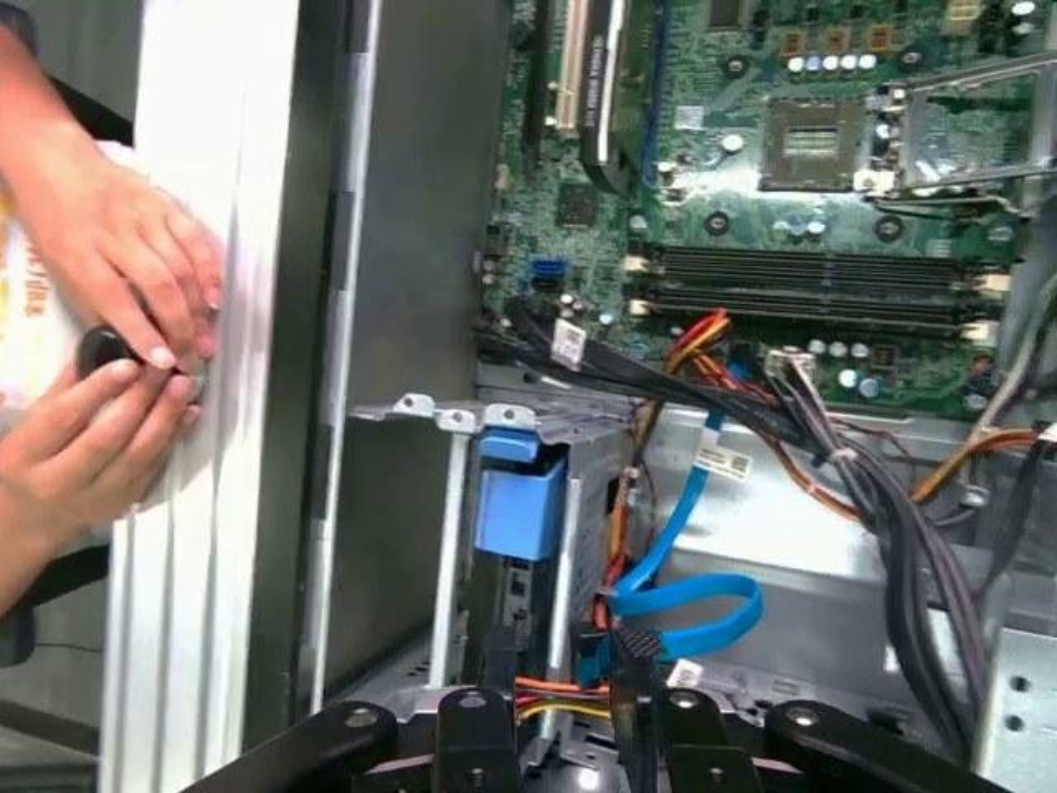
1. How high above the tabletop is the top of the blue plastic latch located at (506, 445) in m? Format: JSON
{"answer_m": 0.163}
